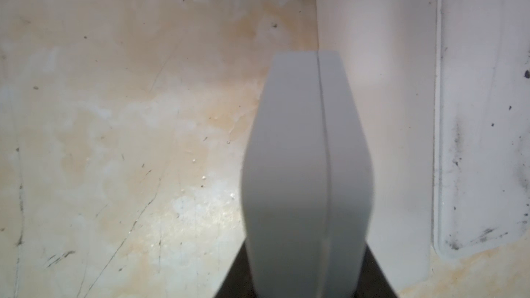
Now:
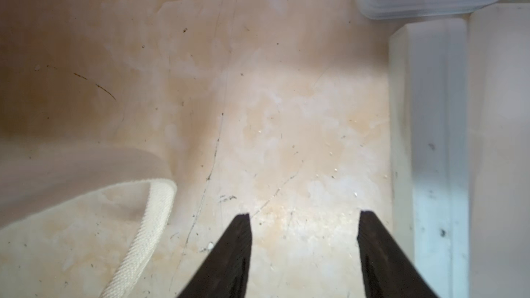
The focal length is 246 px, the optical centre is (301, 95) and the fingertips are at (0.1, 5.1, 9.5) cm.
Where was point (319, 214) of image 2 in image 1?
[195, 232]
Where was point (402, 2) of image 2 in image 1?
out of view
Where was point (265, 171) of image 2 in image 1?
[110, 205]
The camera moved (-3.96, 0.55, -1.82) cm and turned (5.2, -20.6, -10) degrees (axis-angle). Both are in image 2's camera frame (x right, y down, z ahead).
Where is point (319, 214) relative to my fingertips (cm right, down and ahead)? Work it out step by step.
In image 1: (195, 232)
Lens distortion: small
Corrected for the turn = (195, 232) rotated by (-5.2, 20.6, 10) degrees = (264, 235)
Shift in x = 264 - 319 = -55 px
Pixels from centre = 264 - 301 = -37 px
Depth = (focal length * move right - pixels from centre * move ahead) / shift = (246 * (-3.96) - (-37) * (-1.82)) / (-55) = (-974.16 - 67.34) / (-55) = -1041.5 / (-55) = 18.9 cm
Right of the camera: about 1.4 cm
Down from the camera: about 8.6 cm
Offset = (right, down, depth) - fingertips = (1.4, 8.6, 18.9) - (0.1, 5.1, 9.5) = (1.3, 3.5, 9.4) cm
Between the fingers? no
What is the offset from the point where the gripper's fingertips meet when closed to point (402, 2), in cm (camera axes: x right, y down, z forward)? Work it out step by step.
In image 1: out of view, so can't triangulate
Depth: about 14.5 cm
Right of the camera: about 6.0 cm
Down from the camera: about -5.1 cm
Offset = (right, down, depth) - fingertips = (6.0, -5.1, 14.5) - (0.1, 5.1, 9.5) = (5.9, -10.2, 5.0) cm
Between the fingers? no
